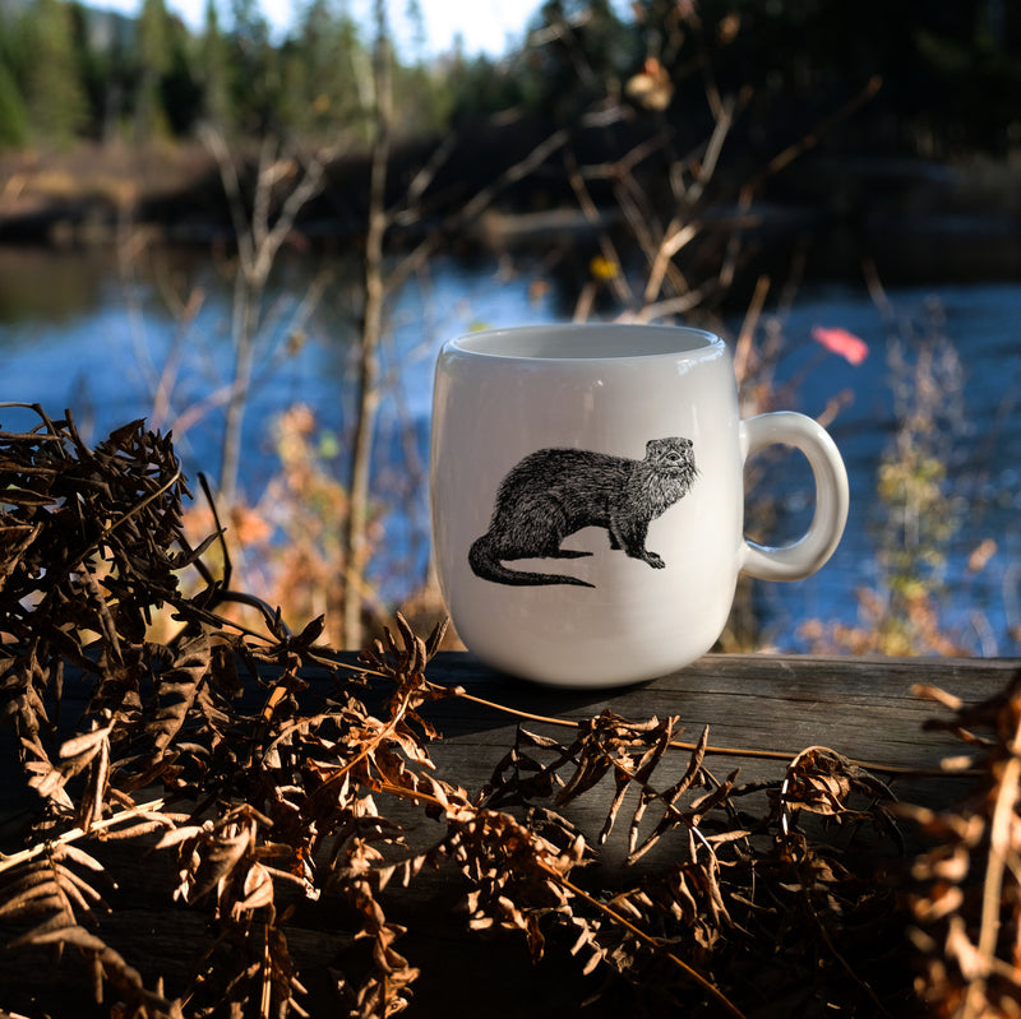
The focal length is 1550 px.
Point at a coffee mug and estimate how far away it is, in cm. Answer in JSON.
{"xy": [603, 496], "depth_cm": 41.8}
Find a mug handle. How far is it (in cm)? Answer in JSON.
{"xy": [825, 496], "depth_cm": 46.2}
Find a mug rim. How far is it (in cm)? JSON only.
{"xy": [590, 336], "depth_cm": 49.1}
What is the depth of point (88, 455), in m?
0.372
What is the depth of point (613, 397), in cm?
41.6
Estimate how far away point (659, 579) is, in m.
0.427
